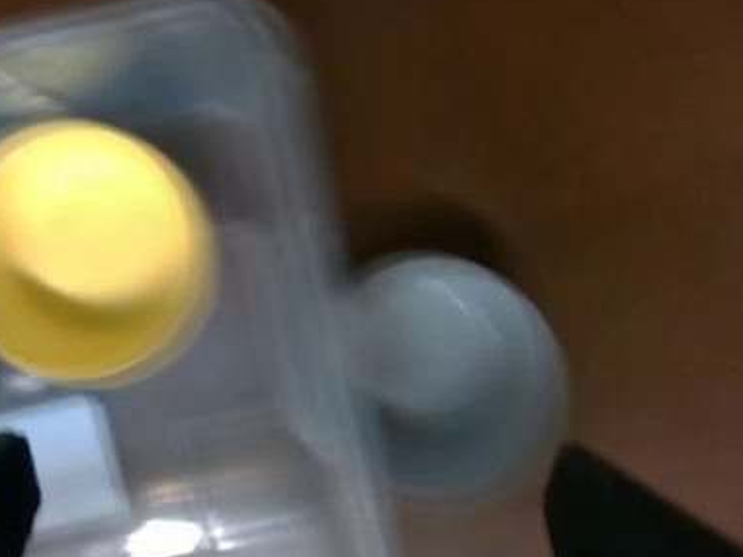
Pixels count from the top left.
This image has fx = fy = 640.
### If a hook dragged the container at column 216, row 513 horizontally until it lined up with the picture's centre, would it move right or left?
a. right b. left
a. right

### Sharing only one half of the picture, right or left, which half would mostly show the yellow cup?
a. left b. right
a. left

